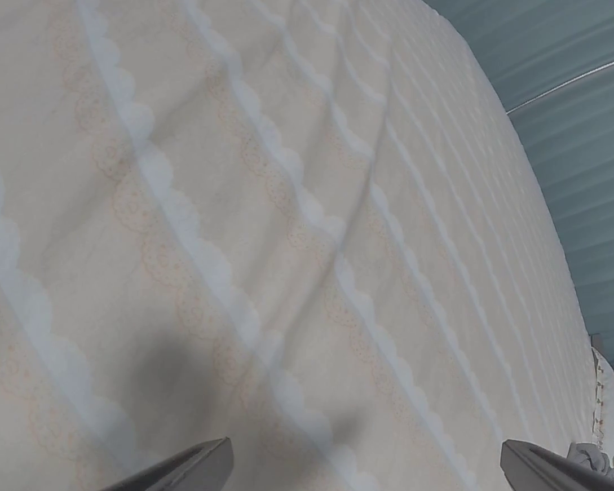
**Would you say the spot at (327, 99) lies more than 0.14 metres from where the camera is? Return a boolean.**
true

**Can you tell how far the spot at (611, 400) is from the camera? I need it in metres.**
0.671 metres

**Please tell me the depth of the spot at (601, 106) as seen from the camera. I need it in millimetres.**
855 millimetres

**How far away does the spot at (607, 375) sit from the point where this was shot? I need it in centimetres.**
77.9 centimetres

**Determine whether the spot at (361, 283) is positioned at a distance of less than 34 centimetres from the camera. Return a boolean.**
true

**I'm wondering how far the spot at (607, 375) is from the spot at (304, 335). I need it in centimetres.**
154.2 centimetres

